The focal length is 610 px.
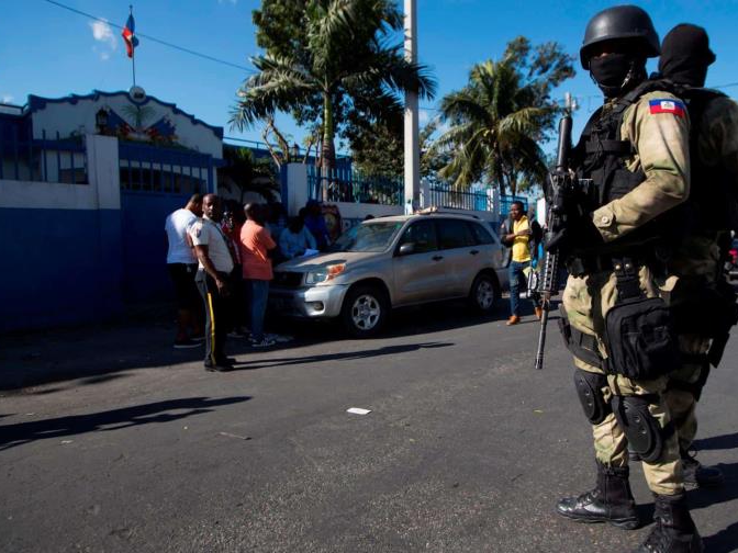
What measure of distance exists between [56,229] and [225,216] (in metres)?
2.84

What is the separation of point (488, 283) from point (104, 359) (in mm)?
5396

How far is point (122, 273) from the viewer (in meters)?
9.58

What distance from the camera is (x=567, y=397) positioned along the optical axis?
4594 millimetres

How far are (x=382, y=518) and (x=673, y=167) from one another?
1.93 m

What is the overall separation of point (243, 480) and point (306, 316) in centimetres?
425

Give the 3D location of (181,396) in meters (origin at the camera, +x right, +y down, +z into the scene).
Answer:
(-1.50, 0.97, 5.01)

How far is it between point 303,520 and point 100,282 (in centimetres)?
759

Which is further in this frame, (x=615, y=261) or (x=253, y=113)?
(x=253, y=113)

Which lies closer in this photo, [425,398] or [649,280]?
[649,280]

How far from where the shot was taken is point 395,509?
9.34 ft

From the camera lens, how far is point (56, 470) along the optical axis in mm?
3515

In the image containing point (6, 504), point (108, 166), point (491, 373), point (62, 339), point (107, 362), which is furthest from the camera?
point (108, 166)

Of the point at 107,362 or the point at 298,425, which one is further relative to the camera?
the point at 107,362

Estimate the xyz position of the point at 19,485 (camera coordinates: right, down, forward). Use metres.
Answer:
(-1.83, 1.10, 3.32)

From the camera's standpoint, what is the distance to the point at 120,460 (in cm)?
362

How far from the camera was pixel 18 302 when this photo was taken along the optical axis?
849cm

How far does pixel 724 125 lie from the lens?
239 centimetres

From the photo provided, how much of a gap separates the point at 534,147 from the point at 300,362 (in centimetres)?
1697

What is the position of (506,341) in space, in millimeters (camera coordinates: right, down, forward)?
(1620, 766, 7027)

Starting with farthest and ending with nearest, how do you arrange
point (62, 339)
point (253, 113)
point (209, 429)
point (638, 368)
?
point (253, 113) > point (62, 339) > point (209, 429) > point (638, 368)

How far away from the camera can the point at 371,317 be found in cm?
778

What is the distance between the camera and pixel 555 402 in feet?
14.8
